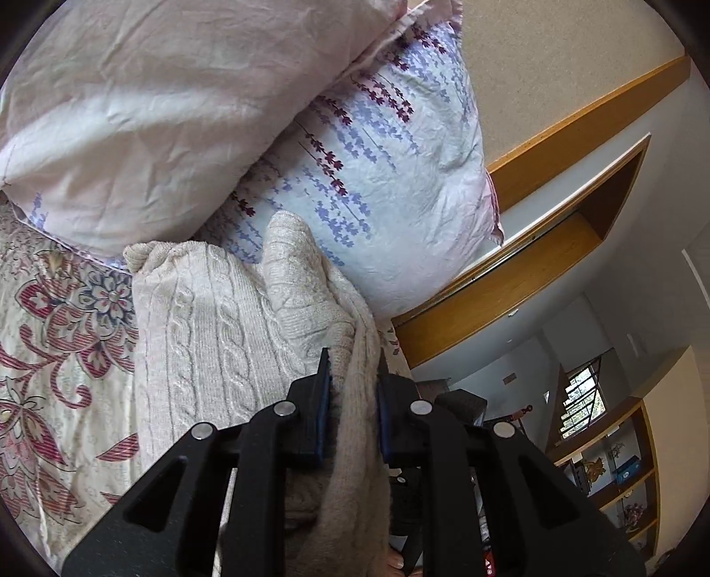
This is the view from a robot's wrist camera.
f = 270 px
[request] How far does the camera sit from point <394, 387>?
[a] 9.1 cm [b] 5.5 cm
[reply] [a] 9.1 cm
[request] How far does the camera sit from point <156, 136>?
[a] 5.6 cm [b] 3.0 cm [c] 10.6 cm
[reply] [c] 10.6 cm
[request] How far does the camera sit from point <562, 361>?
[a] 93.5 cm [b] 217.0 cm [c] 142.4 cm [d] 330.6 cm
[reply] [d] 330.6 cm
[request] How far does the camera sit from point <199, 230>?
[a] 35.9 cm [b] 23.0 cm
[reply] [b] 23.0 cm
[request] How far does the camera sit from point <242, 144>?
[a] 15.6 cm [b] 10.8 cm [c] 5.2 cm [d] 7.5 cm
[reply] [a] 15.6 cm
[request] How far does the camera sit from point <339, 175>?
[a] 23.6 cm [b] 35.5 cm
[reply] [a] 23.6 cm
